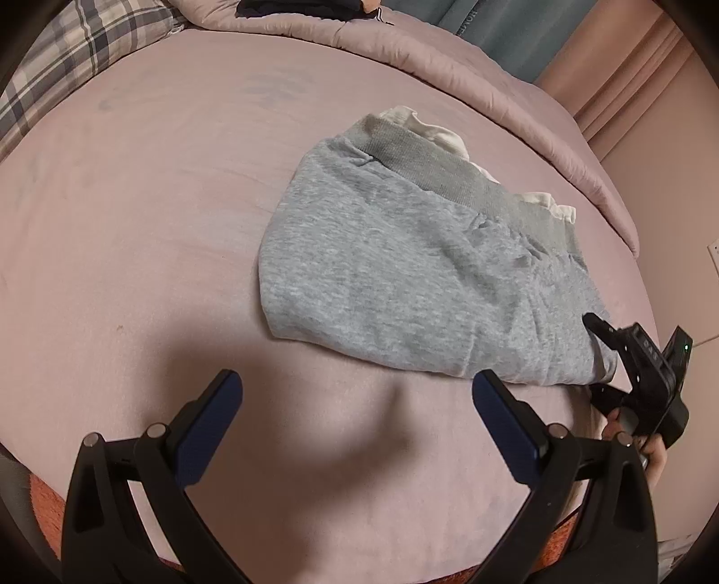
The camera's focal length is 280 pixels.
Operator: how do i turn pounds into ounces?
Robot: multiply the pounds by 16 to get ounces.
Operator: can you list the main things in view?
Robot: there's a folded grey garment on a pink bed, a pink duvet, some black clothing, curtains, and two black grippers, one held by a hand.
Operator: Does point 490,400 lie farther from the camera than the pink bed sheet seen at 157,202?
Robot: No.
Operator: Any idea how far the rolled pink duvet seen at 450,68 is from the pink bed sheet seen at 157,202?
Robot: From the rolled pink duvet seen at 450,68 to the pink bed sheet seen at 157,202 it is 59.3 centimetres.
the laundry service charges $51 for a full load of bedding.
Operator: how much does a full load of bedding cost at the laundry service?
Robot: $51
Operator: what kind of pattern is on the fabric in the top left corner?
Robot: a plaid check
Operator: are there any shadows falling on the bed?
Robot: yes, there's a soft dark shadow on the sheet near the bottom.
